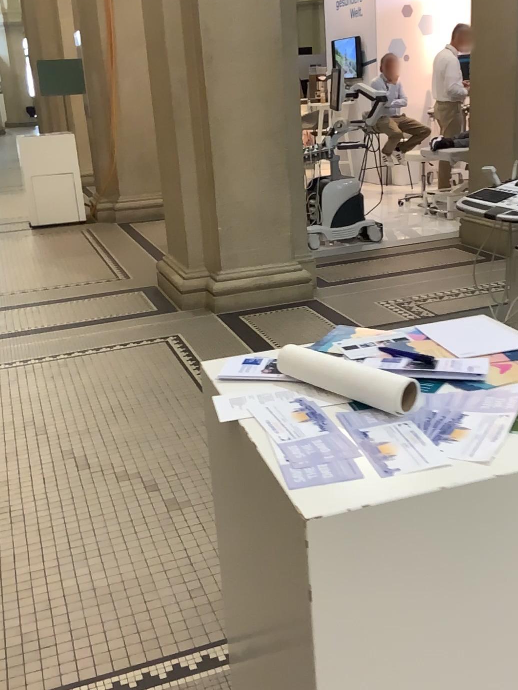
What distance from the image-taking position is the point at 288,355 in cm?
134

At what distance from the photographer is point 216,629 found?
7.53 ft

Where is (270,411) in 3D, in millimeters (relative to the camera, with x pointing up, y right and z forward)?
(-103, 17, 1251)

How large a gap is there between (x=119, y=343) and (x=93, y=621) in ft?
8.48

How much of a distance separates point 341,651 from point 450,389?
1.47 feet

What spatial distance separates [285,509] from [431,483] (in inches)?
7.2

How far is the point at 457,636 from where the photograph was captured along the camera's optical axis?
3.46 feet

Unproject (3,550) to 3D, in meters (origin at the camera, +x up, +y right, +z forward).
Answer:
(-0.69, -0.86, 2.79)

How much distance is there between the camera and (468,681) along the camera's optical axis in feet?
3.56

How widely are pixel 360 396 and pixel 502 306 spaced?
277cm

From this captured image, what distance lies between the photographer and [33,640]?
7.65 ft

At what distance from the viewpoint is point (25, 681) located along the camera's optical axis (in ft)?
7.13

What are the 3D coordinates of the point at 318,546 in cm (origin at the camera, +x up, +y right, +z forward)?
(-24, 7, 95)

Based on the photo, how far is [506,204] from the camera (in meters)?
3.18

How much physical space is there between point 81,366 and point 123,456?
1214 mm

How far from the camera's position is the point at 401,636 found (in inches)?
40.4

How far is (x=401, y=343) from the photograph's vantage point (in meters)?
1.44
